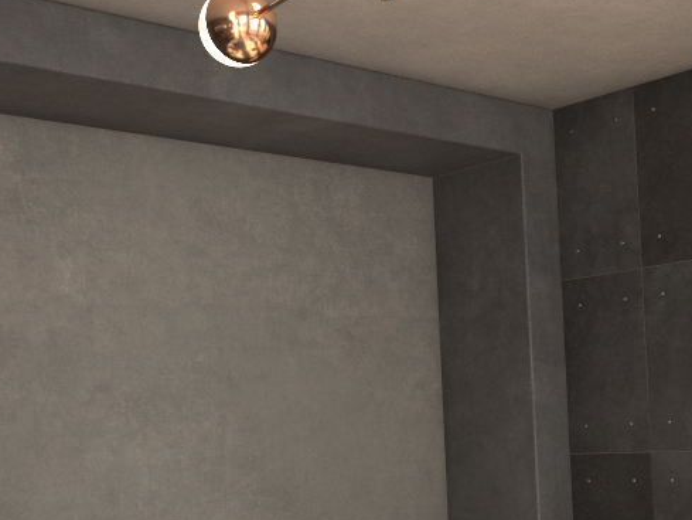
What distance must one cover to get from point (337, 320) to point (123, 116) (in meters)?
1.75

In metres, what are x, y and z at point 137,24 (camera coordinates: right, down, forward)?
(-0.91, -1.03, 5.70)

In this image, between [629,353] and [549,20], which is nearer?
[549,20]

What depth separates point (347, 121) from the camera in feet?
21.1

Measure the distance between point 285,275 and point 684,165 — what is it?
7.38 feet

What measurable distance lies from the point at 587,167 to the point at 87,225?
2.86 meters

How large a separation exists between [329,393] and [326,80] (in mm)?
1778

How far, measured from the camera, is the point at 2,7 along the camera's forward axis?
5300 mm

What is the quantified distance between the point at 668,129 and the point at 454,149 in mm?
1174

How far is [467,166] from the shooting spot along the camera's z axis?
24.7 ft

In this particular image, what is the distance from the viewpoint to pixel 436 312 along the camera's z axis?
7676 millimetres

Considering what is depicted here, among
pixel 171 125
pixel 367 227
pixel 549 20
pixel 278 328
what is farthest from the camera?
pixel 367 227

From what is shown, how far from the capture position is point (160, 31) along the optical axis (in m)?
5.78

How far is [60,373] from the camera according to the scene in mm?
6026

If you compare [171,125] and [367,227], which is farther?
[367,227]

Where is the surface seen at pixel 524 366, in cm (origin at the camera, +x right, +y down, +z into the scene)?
(102, 61, 711)

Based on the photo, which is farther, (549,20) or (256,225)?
(256,225)

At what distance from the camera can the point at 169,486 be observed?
6.31 m

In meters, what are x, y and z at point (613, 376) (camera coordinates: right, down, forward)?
(1.51, 0.65, 6.98)

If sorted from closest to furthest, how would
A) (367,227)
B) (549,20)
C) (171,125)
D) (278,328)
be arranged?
(549,20), (171,125), (278,328), (367,227)

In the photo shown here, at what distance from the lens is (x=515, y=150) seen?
7217 millimetres

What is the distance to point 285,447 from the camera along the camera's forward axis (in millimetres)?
6806

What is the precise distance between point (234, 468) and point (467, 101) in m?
2.38
